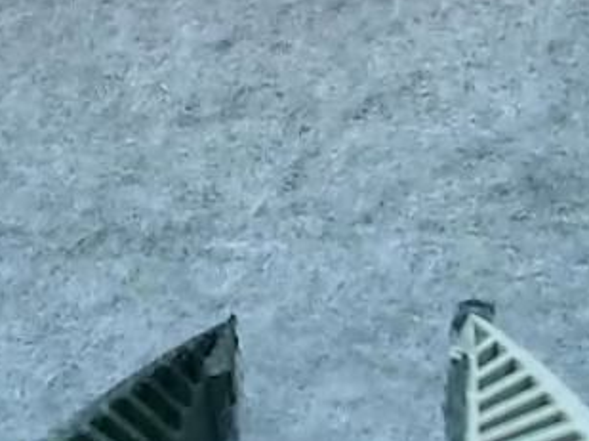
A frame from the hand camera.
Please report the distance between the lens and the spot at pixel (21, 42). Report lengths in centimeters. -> 23.3
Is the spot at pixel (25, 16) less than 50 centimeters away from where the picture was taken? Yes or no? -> Yes.
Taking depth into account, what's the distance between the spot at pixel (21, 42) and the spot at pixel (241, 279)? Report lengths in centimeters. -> 9.6
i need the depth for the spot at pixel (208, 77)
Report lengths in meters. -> 0.218
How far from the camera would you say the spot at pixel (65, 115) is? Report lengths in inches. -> 8.7
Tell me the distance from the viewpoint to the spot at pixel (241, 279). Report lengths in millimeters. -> 195
